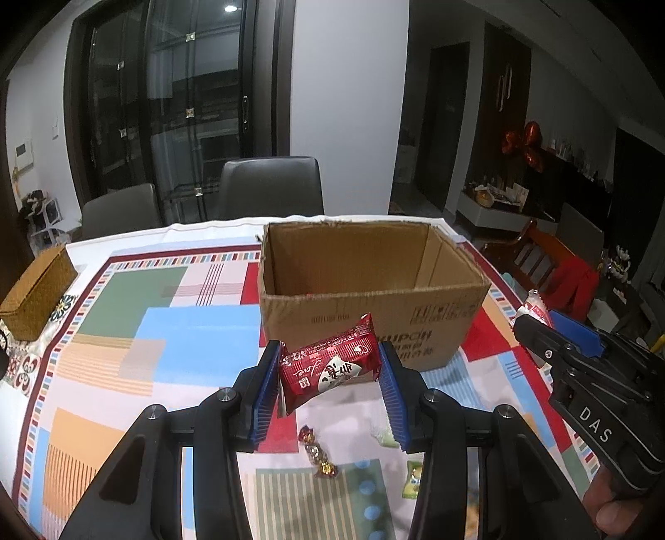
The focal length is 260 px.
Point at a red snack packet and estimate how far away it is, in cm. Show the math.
Location: (317, 368)
Edges: (280, 383), (377, 343)
Size in pixels = sqrt((377 - 280)^2 + (383 - 343)^2) = 105 px
True size: about 4.6 cm
Distance from the camera = focal length * true size / size in pixels = 260 * 4.6 / 105 = 11.4 cm
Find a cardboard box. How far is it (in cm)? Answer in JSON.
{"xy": [324, 274], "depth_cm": 36.2}
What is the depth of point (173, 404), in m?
0.25
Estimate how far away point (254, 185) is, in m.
0.85
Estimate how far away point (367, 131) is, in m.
1.18
